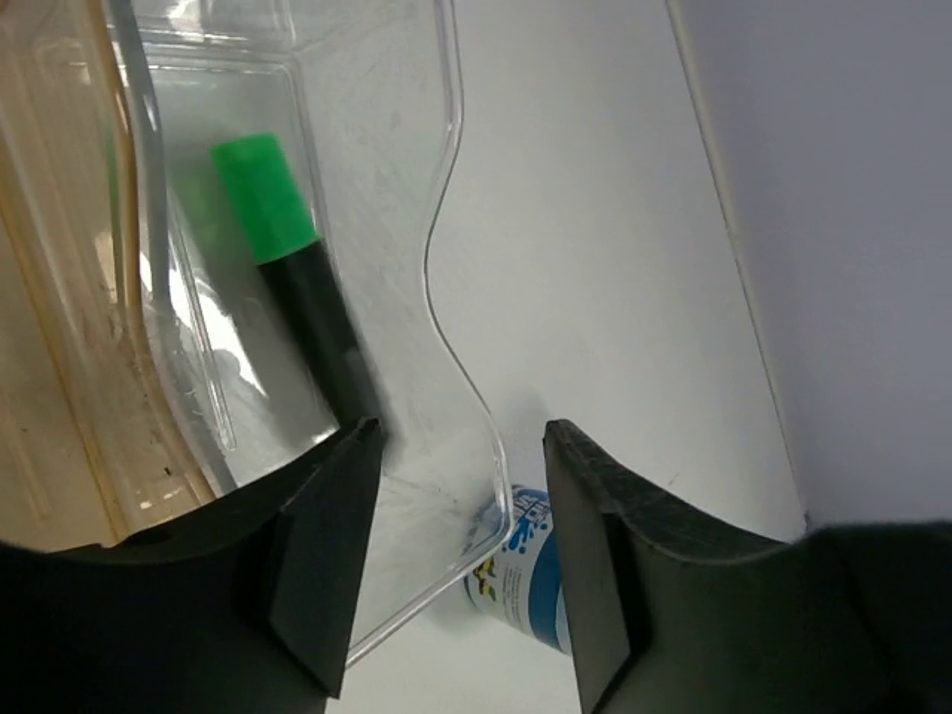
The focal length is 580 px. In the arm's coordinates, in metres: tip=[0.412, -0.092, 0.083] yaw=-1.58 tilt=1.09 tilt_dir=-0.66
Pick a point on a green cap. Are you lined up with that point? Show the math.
Green cap: pixel (269, 203)
Going straight down, the gripper lands at: (304, 400)
Error right in the image ≈ -0.020 m
Error up in the image ≈ 0.061 m
Image right, in the arm's axes = (cos(yaw), sin(yaw)) = (cos(-1.58), sin(-1.58)) = (-0.009, -1.000)
Image up, in the arm's axes = (-sin(yaw), cos(yaw)) = (1.000, -0.009)
Move = error right × image right + error up × image up = -0.020 × (-0.009, -1.000) + 0.061 × (1.000, -0.009) = (0.061, 0.019) m
Target = tip + move = (0.412, -0.092) + (0.061, 0.019) = (0.473, -0.073) m
Distance to move = √(0.061² + 0.019²) = 0.064 m
Lined up (within 0.02 m)? 0.064 ≥ 0.02, so no
